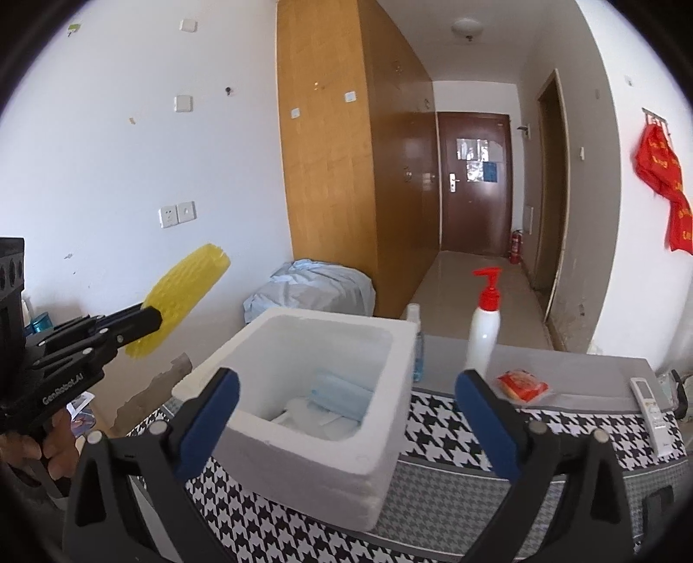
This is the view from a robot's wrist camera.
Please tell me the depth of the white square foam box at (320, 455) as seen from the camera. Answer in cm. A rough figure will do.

13 cm.

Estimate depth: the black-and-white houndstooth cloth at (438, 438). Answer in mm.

294 mm.

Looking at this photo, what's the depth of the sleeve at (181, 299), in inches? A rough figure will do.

6 in.

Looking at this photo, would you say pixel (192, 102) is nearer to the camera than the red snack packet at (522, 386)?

Nope.

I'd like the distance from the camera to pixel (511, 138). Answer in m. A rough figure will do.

2.54 m.

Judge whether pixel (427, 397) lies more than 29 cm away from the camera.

Yep.

